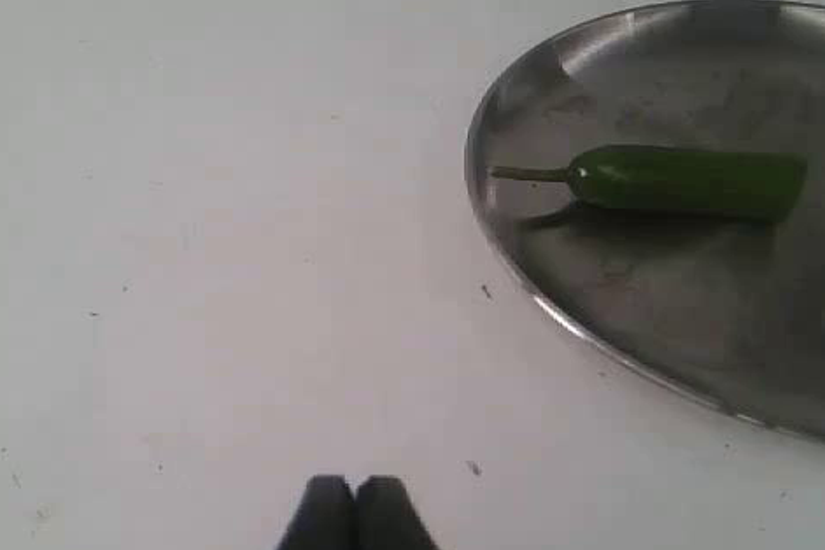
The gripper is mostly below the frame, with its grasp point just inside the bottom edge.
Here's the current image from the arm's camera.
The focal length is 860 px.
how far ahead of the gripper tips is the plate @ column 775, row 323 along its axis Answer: 173 millimetres
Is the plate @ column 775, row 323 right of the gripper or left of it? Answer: right
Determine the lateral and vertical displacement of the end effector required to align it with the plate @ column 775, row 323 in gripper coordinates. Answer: 145 millimetres right / 36 millimetres down
